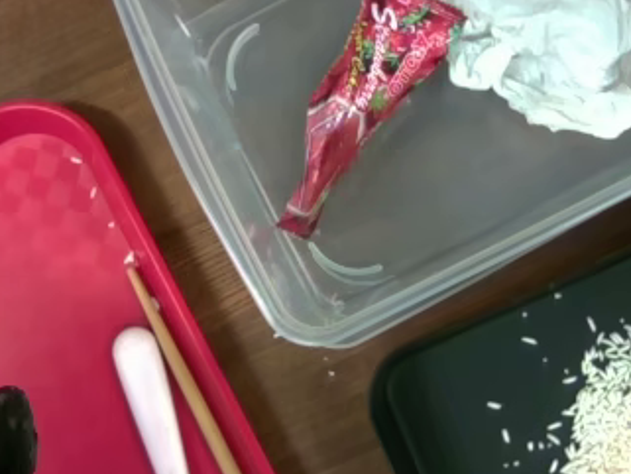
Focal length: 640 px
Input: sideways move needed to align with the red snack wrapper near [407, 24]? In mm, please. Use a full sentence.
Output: Laterally, the red snack wrapper lies away from the gripper tips by 33 mm to the right.
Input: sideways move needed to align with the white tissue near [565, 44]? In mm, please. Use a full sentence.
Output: Laterally, the white tissue near [565, 44] lies away from the gripper tips by 96 mm to the right.
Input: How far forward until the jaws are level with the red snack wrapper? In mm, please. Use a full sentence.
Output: In the gripper's forward direction, the gap from the tips to the red snack wrapper measures 250 mm.
